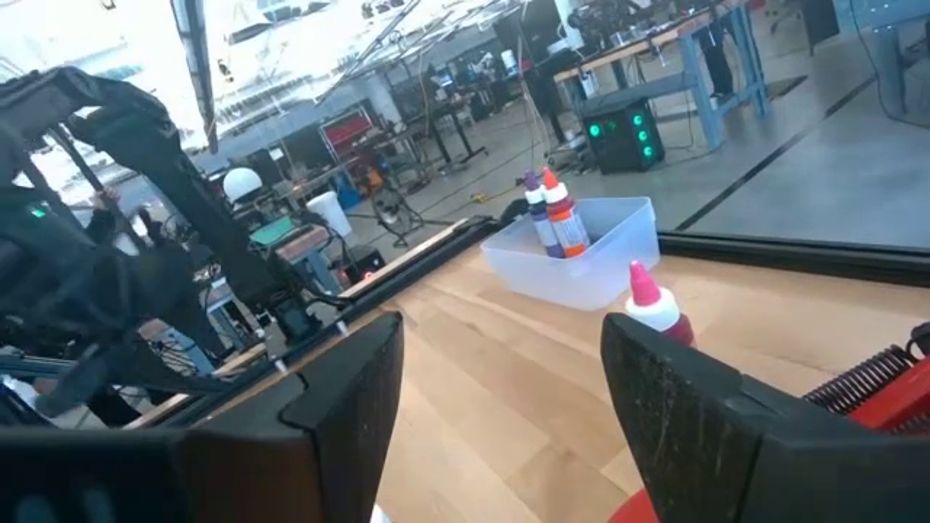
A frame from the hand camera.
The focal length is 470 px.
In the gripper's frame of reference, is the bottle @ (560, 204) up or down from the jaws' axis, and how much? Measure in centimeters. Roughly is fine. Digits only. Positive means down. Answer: 7
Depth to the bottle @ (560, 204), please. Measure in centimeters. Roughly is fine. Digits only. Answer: 50
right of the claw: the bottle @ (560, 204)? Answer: yep
